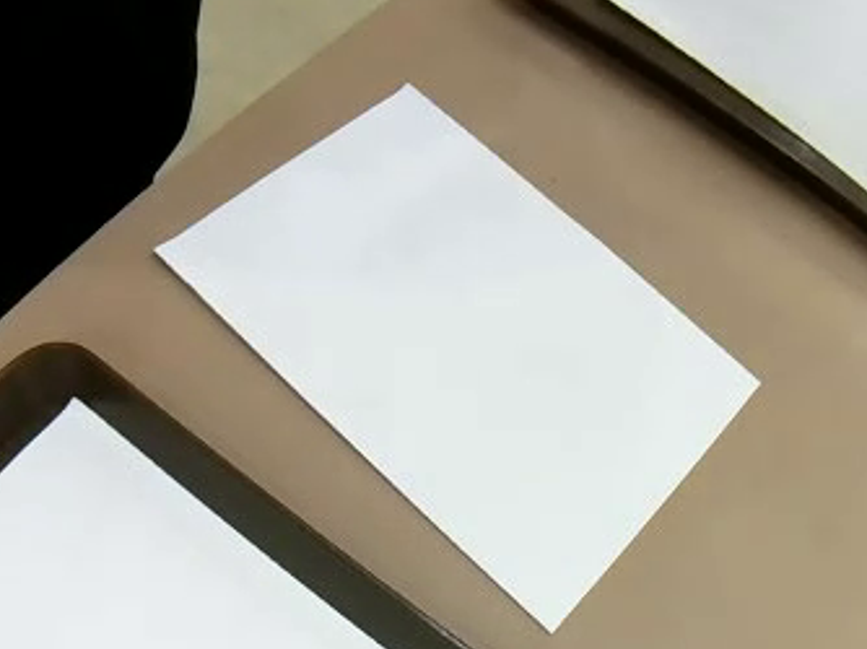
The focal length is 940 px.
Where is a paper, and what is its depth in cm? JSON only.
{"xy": [536, 398], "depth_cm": 50.7}
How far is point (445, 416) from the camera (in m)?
0.490
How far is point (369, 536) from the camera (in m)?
0.455
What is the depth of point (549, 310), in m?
0.532
